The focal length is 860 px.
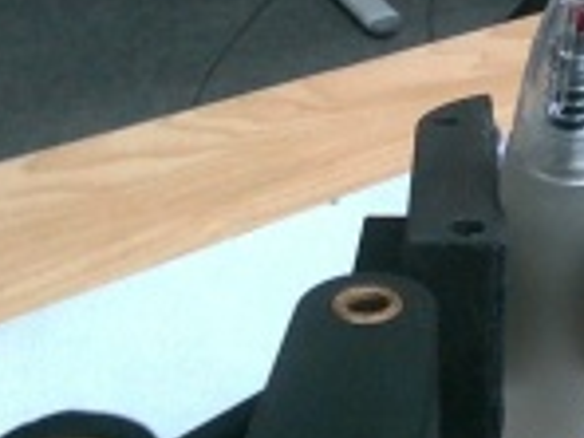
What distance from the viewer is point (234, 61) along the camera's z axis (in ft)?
4.80

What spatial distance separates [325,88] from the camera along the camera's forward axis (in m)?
0.40

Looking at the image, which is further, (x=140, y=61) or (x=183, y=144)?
(x=140, y=61)

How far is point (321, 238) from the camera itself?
0.30m

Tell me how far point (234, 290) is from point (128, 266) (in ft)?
0.17

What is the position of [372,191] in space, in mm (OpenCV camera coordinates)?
(30, -10, 317)

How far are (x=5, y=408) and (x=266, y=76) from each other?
1214mm

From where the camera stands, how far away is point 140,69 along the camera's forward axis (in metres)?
1.44

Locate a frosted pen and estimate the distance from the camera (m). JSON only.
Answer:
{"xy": [562, 262], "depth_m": 0.081}

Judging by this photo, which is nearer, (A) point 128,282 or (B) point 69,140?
(A) point 128,282

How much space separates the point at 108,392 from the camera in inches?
10.06

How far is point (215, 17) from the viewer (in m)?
1.56

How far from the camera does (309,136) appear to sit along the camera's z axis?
1.218 feet

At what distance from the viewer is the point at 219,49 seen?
58.56 inches

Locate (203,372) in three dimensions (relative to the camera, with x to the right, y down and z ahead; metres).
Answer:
(-0.024, 0.044, 0.260)

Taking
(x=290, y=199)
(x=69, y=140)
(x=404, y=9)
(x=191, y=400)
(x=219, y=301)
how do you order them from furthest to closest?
(x=404, y=9), (x=69, y=140), (x=290, y=199), (x=219, y=301), (x=191, y=400)

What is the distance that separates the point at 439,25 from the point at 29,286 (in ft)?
4.48

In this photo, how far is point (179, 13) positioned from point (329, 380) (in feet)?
5.13
